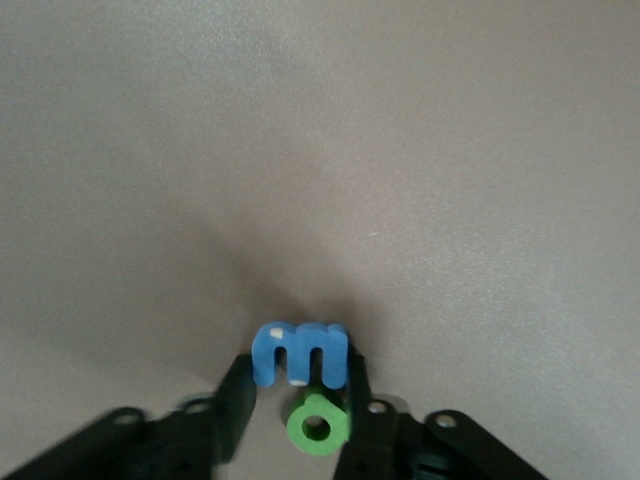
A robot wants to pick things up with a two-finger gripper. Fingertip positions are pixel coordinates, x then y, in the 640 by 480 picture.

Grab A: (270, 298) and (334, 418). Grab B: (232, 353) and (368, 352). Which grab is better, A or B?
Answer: B

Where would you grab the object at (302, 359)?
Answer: [[211, 344], [386, 358]]

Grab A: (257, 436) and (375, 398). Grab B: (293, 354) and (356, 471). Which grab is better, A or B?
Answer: A

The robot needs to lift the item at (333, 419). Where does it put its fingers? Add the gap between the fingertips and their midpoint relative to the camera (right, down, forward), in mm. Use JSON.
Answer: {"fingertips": [[259, 412], [368, 421]], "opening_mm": 43, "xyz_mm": [-4, 69, 154]}

